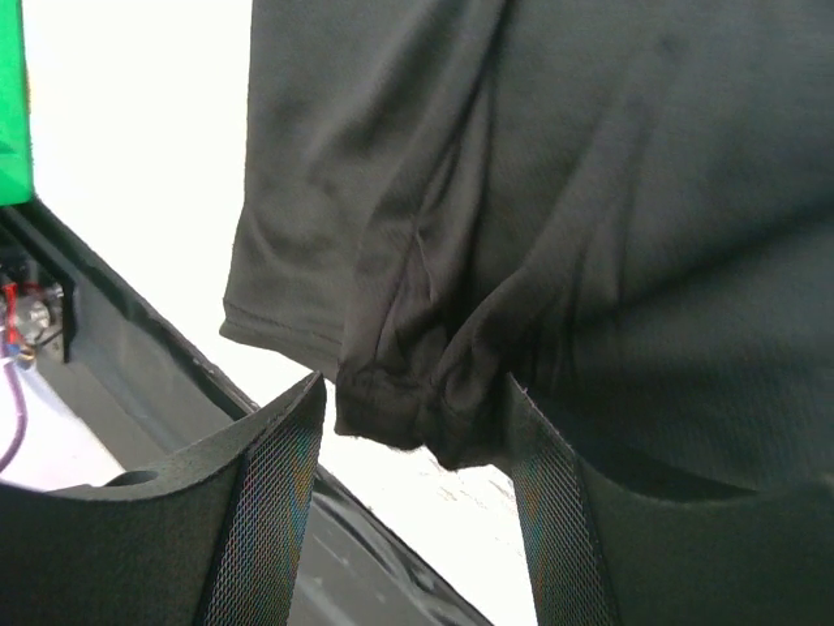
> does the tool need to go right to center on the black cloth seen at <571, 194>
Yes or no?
Yes
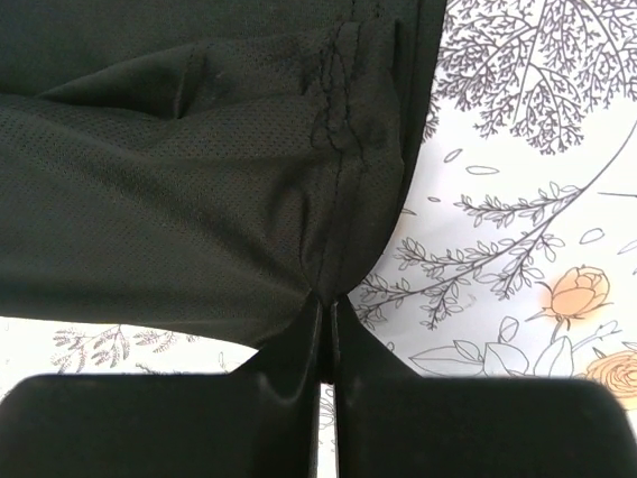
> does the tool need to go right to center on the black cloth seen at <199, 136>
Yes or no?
No
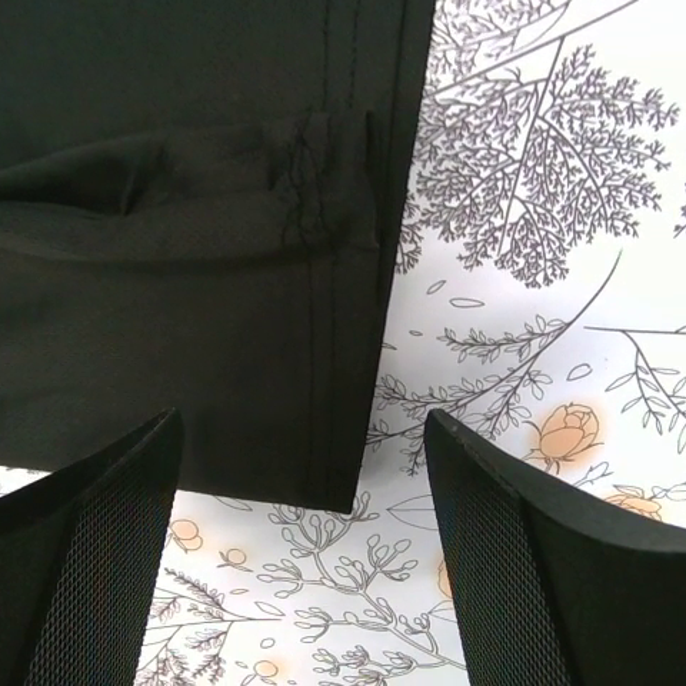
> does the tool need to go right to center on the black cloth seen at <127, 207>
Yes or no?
No
